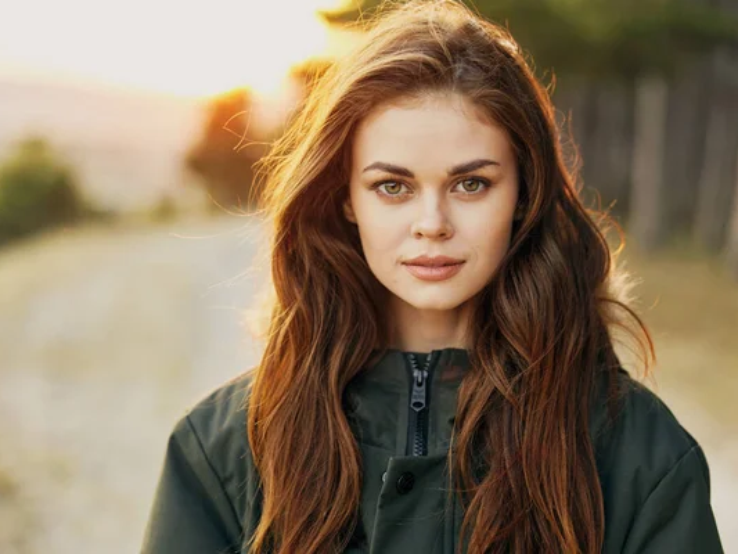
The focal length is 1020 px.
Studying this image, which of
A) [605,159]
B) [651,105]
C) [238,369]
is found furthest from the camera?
[605,159]

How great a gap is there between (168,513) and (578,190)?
123 cm

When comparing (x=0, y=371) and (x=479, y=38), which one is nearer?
(x=479, y=38)

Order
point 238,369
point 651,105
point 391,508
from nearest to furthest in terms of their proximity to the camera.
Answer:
point 391,508, point 238,369, point 651,105

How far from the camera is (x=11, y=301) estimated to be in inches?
443

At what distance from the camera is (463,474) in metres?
2.00

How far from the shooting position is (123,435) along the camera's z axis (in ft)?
21.6

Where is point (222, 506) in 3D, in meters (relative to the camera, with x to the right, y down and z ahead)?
(-0.31, 0.48, 2.14)

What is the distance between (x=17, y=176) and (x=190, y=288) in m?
6.88

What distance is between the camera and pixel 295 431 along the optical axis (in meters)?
2.11

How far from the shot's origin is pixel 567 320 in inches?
83.0

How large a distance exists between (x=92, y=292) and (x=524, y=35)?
547 cm

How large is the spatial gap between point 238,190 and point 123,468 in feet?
52.6

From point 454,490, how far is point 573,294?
1.59 feet

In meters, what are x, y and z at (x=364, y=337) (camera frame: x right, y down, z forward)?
(-0.01, 0.13, 2.18)

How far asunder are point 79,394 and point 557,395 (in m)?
6.17

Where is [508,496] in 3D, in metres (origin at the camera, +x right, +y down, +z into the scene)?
(0.27, 0.43, 1.99)

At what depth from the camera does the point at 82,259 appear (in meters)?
14.0

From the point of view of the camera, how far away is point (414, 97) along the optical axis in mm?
2005

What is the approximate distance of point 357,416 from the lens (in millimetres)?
2112

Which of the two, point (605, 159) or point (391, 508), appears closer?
point (391, 508)

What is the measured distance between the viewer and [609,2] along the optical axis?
971cm
